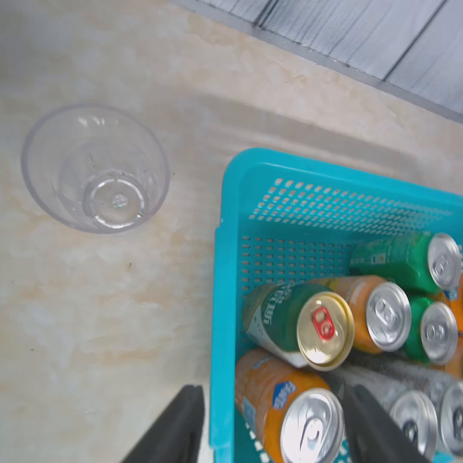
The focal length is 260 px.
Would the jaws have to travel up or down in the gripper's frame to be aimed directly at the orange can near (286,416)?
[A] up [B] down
B
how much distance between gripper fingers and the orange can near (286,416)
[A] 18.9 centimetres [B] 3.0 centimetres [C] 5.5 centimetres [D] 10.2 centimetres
D
